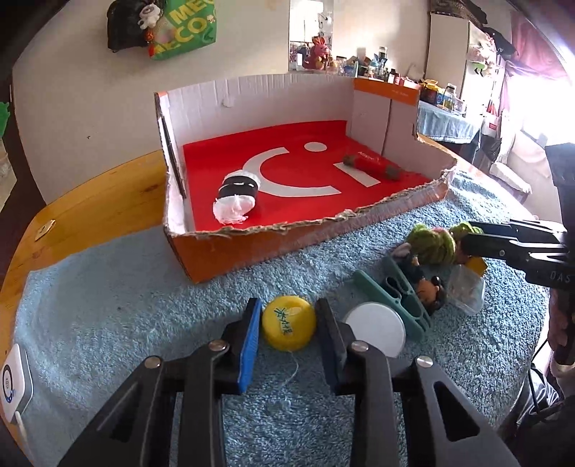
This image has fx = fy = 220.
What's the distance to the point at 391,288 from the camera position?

About 12.5 centimeters.

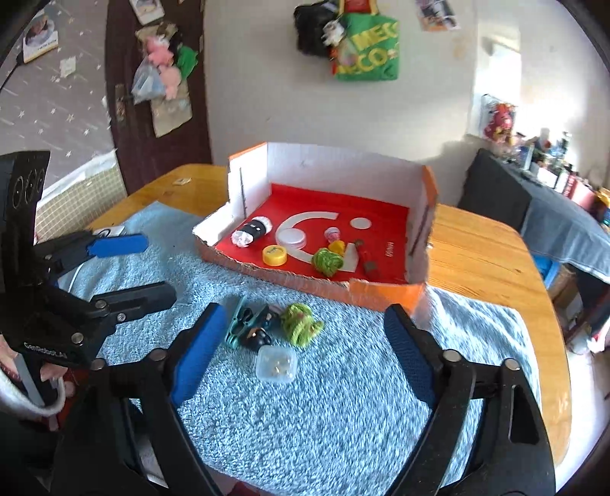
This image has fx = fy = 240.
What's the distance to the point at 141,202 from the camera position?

About 47.8 centimeters.

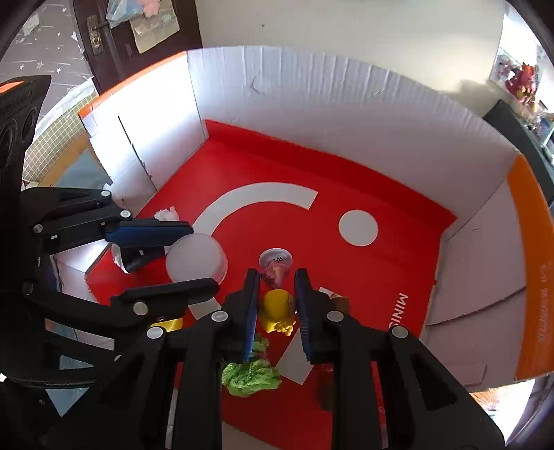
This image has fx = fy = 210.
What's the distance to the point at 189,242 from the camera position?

About 13.2 centimeters.

